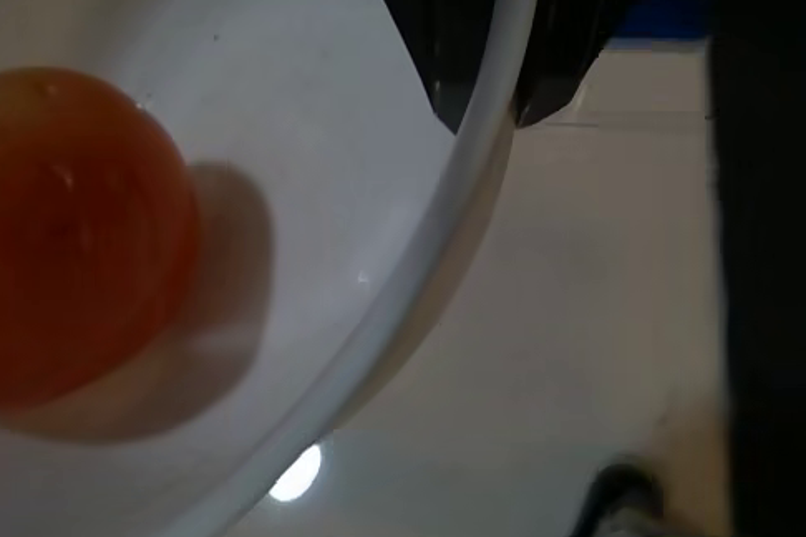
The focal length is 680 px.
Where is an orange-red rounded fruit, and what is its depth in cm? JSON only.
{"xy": [33, 241], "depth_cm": 11.3}
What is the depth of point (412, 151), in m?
0.125
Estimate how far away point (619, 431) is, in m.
0.781
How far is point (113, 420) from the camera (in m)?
0.132
